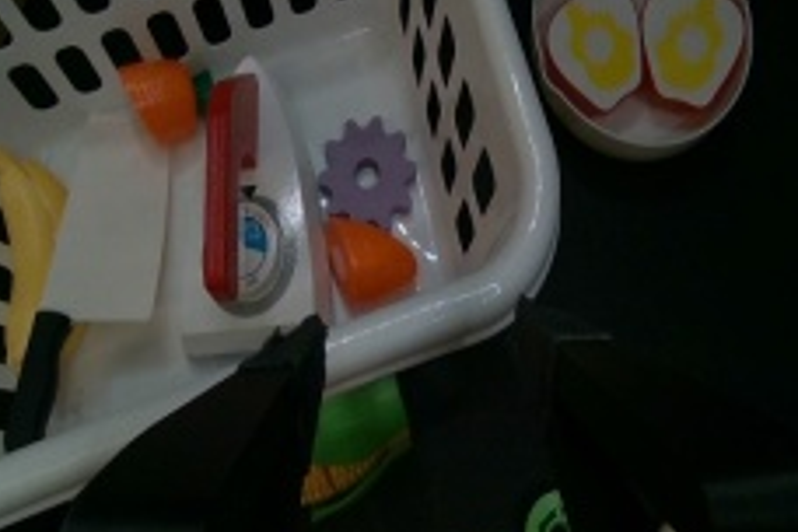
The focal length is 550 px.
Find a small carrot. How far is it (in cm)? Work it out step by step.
Position in the image: (162, 89)
Edges: (135, 110), (194, 90)
Size in pixels = √((194 − 135)² + (110 − 90)²) = 62 px
Actual size ≈ 3.2 cm
Distance = focal length × actual size / size in pixels = 550 × 3.2 / 62 = 28.4 cm
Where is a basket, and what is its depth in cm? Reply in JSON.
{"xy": [470, 68], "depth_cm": 22.3}
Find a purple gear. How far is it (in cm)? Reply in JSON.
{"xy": [372, 166], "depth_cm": 30.7}
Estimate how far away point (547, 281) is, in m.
0.297
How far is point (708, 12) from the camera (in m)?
0.296
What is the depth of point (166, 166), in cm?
30.9
